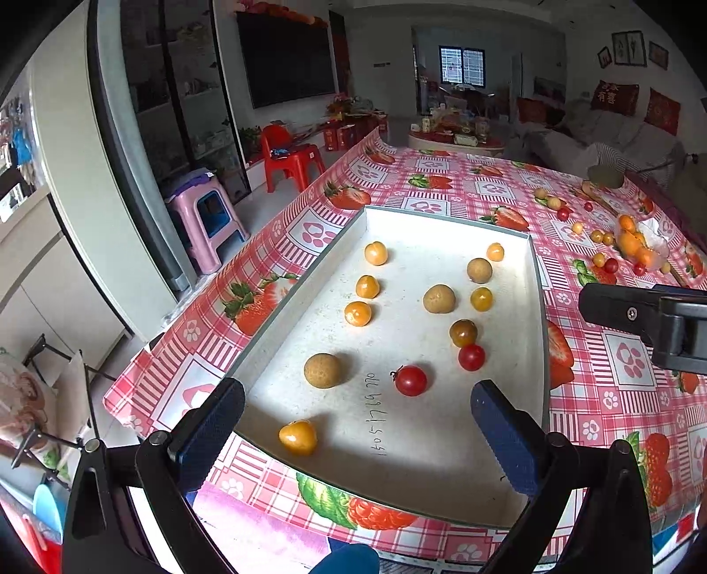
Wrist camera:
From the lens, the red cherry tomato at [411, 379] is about 17.4 centimeters away.
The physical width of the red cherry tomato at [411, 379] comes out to 2.1 centimeters.
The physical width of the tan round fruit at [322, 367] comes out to 2.6 centimeters.
